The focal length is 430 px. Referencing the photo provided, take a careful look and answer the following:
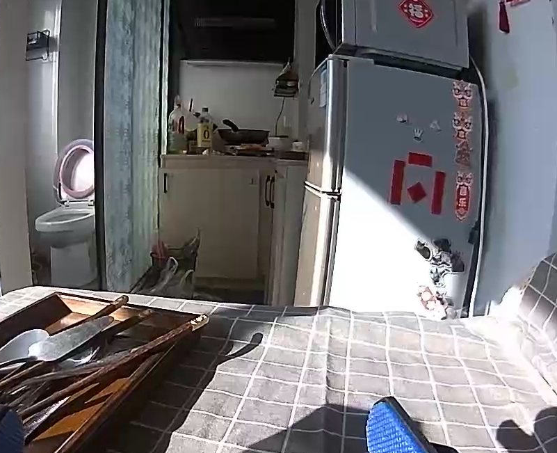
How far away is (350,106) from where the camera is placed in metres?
0.905

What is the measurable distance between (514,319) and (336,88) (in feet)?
1.978

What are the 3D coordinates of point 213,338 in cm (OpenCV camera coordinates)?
(-6.4, 11.2, 41.4)

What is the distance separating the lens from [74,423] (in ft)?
0.769

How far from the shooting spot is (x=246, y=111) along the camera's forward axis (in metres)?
2.613

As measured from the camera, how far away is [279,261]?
4.674 feet

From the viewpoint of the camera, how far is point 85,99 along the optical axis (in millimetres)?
2564

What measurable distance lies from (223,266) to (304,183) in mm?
1131

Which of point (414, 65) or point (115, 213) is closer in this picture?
point (414, 65)

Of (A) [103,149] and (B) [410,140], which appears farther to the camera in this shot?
(A) [103,149]

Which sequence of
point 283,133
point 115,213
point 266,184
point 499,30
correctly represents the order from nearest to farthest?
1. point 499,30
2. point 115,213
3. point 266,184
4. point 283,133

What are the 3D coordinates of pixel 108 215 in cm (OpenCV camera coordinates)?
(-60.6, -4.8, 144.6)

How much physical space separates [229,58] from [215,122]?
1.617 feet

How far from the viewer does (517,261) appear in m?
0.842

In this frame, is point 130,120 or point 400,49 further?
point 130,120

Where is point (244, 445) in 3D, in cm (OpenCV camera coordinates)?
(-1.8, 14.2, 25.2)

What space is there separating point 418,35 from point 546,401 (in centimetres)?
81.6

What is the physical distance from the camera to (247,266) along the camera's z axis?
2.295 m

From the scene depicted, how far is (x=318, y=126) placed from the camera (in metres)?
1.024

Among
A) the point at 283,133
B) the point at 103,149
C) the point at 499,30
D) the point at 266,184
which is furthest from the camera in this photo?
the point at 283,133

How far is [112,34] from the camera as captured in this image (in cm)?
137.1

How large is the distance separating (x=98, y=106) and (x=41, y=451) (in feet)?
4.312

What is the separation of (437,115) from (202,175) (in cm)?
150.1
